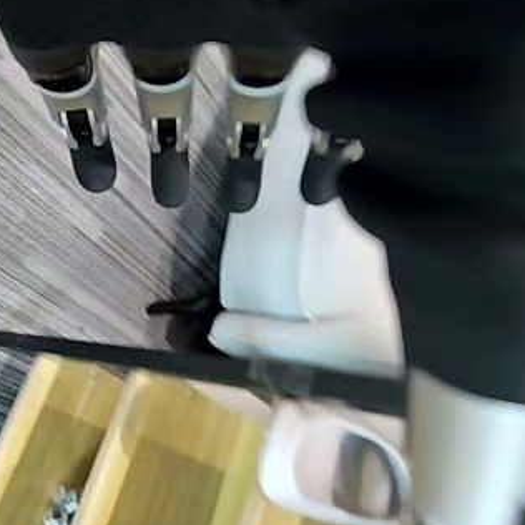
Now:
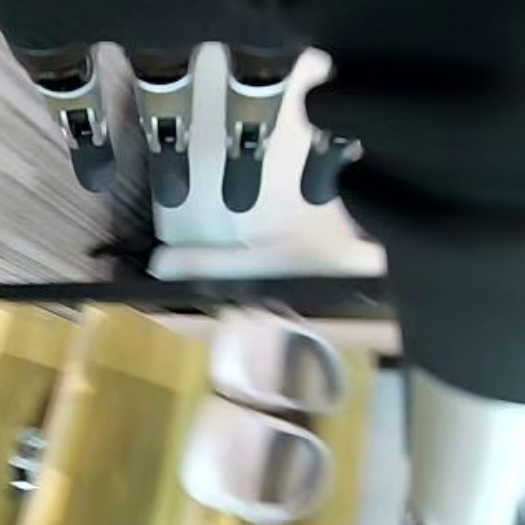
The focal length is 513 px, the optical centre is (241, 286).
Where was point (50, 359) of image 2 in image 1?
[94, 414]
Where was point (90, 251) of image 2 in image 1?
[147, 307]
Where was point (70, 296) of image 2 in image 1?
[119, 356]
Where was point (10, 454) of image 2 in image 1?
[44, 514]
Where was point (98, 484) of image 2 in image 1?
out of view
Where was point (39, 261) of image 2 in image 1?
[98, 315]
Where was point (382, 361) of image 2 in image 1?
hidden
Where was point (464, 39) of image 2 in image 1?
on the gripper
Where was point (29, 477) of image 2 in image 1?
out of view
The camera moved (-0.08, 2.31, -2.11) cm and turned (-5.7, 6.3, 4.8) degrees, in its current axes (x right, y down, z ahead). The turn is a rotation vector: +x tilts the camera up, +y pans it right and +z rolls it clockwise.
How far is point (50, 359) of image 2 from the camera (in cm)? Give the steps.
In image 1: (94, 414)
Lens distortion: small
Without the rotation = (94, 414) rotated by (5.7, -6.3, -4.8) degrees = (44, 379)
Shift in y = 379 - 359 = 20 px
Pixels from centre = 379 - 286 = 93 px
Depth = (focal length · move down - pixels from centre · move ahead) / shift = (513 · 2.31 - 93 · (-2.11)) / 20 = (1185.03 - (-196.23)) / 20 = 1381.26 / 20 = 69.1 cm
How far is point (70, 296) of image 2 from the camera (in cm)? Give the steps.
In image 1: (119, 356)
Lens distortion: small
Without the rotation = (119, 356) rotated by (5.7, -6.3, -4.8) degrees = (63, 319)
Shift in y = 319 - 296 = 23 px
Pixels from centre = 319 - 286 = 33 px
Depth = (focal length · move down - pixels from centre · move ahead) / shift = (513 · 2.31 - 33 · (-2.11)) / 23 = (1185.03 - (-69.63)) / 23 = 1254.66 / 23 = 54.6 cm
